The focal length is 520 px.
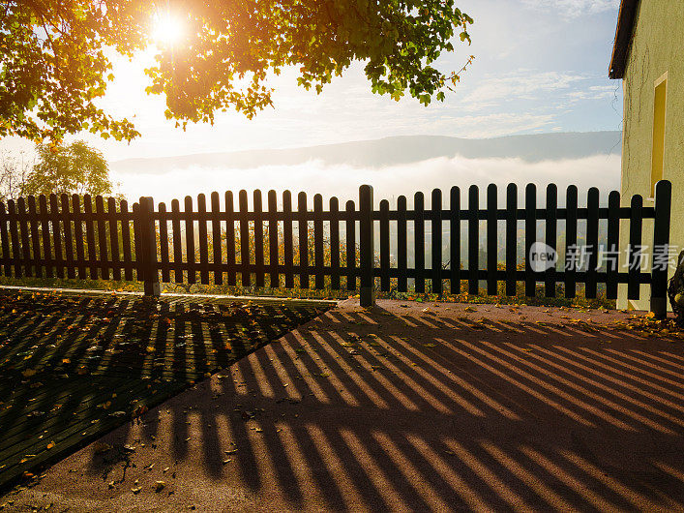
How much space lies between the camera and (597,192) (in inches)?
252

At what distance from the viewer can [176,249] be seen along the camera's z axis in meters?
8.94

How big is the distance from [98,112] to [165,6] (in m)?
3.74

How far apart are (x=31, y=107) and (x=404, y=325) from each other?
1156cm

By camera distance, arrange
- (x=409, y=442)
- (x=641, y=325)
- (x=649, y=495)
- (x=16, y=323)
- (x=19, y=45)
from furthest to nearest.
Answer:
(x=19, y=45) > (x=16, y=323) > (x=641, y=325) > (x=409, y=442) > (x=649, y=495)

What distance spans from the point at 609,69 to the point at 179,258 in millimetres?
10519

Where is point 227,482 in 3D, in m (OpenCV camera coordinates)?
(-0.60, 1.20, 2.78)

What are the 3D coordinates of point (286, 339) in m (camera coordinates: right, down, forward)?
(-0.59, 0.89, 5.64)

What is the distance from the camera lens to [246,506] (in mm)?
2563

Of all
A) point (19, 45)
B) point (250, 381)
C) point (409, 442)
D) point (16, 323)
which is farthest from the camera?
point (19, 45)

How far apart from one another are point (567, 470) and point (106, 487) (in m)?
2.46

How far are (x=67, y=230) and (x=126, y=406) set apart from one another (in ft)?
22.9

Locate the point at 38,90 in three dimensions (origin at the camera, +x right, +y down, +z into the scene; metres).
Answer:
(-7.32, -4.00, 12.77)

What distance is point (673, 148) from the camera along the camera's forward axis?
778cm

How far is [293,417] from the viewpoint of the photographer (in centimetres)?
359

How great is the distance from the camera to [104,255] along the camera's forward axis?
30.7 ft

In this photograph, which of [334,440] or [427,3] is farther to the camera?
[427,3]

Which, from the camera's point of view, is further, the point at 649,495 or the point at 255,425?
the point at 255,425

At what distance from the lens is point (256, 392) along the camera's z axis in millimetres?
4072

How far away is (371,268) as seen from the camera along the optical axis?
24.1 feet

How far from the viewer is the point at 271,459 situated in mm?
3005

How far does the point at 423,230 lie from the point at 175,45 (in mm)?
8223

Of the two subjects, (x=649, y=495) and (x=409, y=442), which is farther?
(x=409, y=442)
